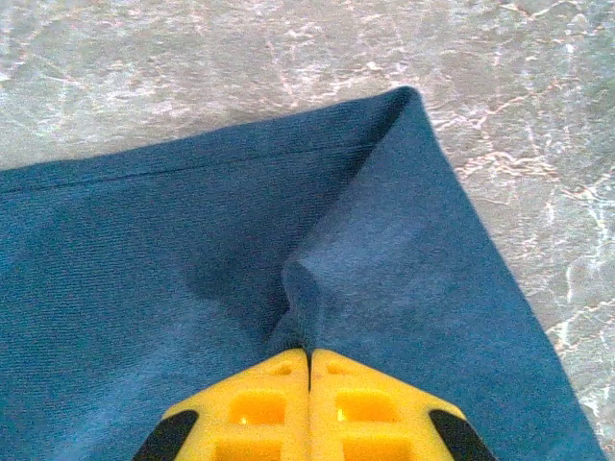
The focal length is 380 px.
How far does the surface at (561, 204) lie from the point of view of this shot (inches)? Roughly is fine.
4
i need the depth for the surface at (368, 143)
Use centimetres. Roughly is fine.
10
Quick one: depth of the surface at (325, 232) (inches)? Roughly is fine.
4
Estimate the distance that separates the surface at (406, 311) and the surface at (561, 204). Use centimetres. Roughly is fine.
6
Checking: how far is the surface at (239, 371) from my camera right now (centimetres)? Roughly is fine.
10
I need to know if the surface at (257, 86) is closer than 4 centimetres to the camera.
nope
